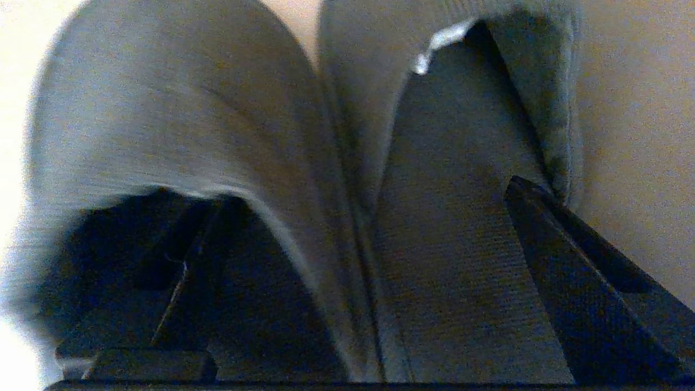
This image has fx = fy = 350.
- depth to pixel (598,167): 0.126m
- Euclidean pixel (562,178)–pixel (598,167): 0.014m
- pixel (562,178) depth: 0.125m
